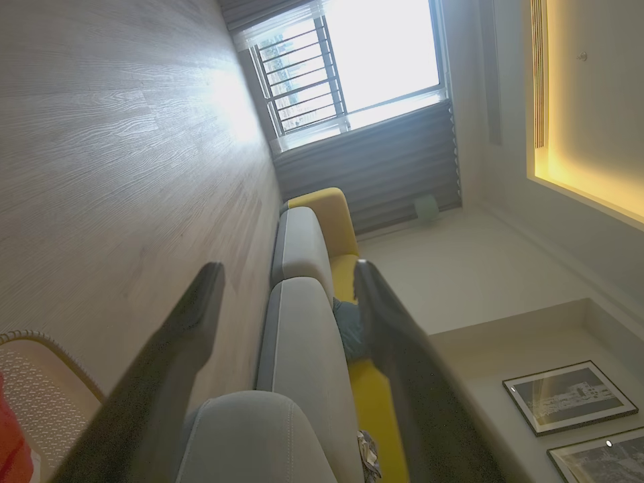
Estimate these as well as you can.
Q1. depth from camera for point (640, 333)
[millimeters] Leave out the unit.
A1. 2212

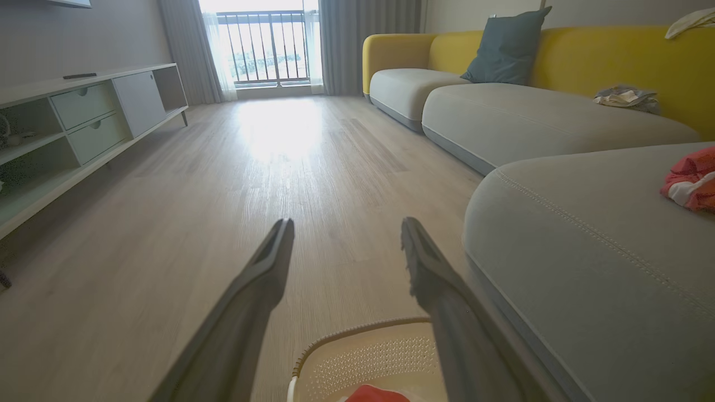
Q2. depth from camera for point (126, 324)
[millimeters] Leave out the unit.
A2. 667

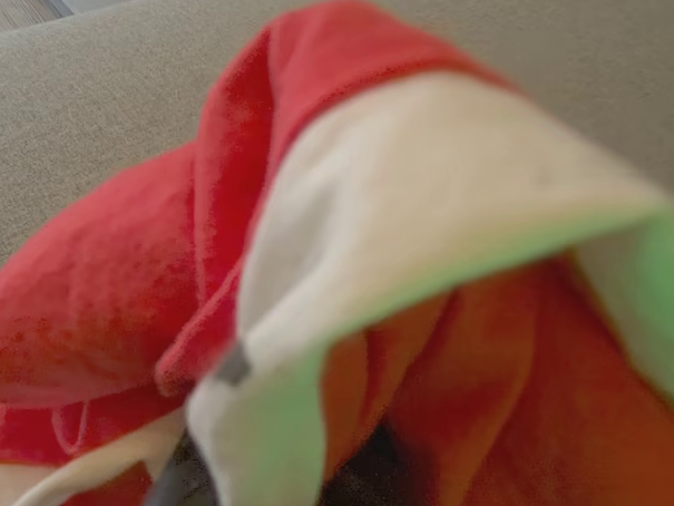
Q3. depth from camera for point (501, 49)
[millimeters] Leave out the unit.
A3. 303

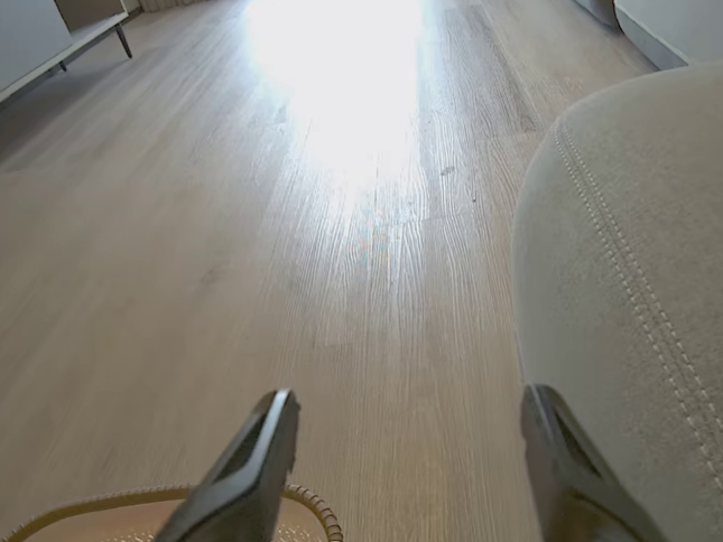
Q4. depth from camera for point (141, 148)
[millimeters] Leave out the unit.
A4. 1541

